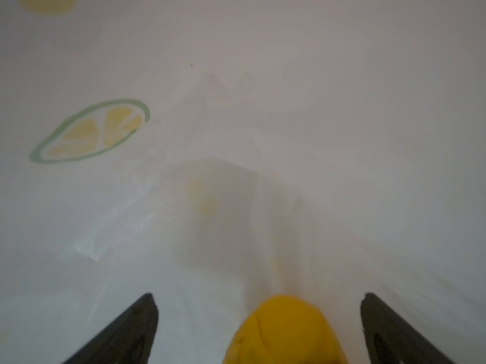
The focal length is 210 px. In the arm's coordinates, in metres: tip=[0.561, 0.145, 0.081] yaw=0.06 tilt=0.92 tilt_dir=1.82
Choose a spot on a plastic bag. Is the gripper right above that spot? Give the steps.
Plastic bag: at (244, 131)
Going straight down, the gripper lands at: (277, 299)
Error right in the image ~ -0.025 m
Error up in the image ~ 0.137 m
Image right, in the arm's axes = (cos(yaw), sin(yaw)) = (cos(0.06), sin(0.06)) = (0.998, 0.060)
Image up, in the arm's axes = (-sin(yaw), cos(yaw)) = (-0.060, 0.998)
Move = error right * image right + error up * image up = -0.025 * (0.998, 0.060) + 0.137 * (-0.060, 0.998) = (-0.033, 0.135) m
New position = tip + move = (0.561, 0.145) + (-0.033, 0.135) = (0.528, 0.280) m
Length of the move = sqrt((-0.033)**2 + 0.135**2) = 0.139 m
Lined up (within 0.02 m)? 0.139 >= 0.02, so no
